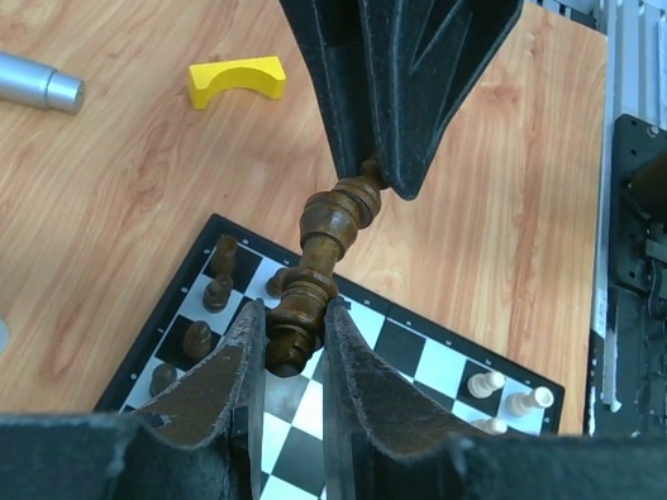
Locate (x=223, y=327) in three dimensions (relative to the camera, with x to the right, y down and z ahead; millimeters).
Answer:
(-72, 50, 351)

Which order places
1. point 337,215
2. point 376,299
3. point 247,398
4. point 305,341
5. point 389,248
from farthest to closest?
1. point 389,248
2. point 376,299
3. point 337,215
4. point 305,341
5. point 247,398

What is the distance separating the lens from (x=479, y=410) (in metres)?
0.377

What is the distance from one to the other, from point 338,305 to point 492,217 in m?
0.363

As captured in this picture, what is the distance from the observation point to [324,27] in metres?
0.166

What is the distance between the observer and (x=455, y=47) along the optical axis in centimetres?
18.0

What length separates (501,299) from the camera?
44.2cm

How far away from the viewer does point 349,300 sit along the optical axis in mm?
386

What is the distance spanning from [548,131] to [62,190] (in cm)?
43.7

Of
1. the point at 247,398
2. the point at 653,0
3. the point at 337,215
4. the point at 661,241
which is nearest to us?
the point at 247,398

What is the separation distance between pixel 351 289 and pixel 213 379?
0.988 feet

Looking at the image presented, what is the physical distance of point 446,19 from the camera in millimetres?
167

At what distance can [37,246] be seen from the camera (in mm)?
355

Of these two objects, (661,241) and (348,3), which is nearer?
(348,3)

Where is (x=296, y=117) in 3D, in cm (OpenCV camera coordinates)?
(-3.2, -11.2, 46.2)

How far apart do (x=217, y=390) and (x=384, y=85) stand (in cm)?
10.4

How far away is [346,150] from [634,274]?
405mm

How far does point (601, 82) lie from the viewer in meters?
0.597

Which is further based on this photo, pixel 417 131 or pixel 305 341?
pixel 417 131

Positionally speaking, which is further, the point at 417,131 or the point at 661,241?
the point at 661,241

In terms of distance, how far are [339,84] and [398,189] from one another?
0.125ft

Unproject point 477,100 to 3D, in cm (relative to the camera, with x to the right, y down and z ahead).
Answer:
(13.7, -14.3, 53.1)

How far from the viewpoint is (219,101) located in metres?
0.447
